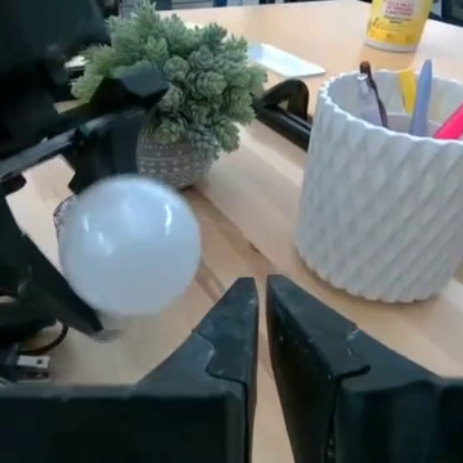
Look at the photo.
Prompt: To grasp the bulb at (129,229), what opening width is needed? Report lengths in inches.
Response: 2.2

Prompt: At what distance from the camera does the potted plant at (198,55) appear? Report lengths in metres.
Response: 0.305

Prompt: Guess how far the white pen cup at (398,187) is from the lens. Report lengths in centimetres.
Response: 22.1

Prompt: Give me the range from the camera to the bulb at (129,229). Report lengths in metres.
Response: 0.164

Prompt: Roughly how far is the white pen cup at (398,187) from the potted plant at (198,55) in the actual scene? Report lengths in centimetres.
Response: 17.2

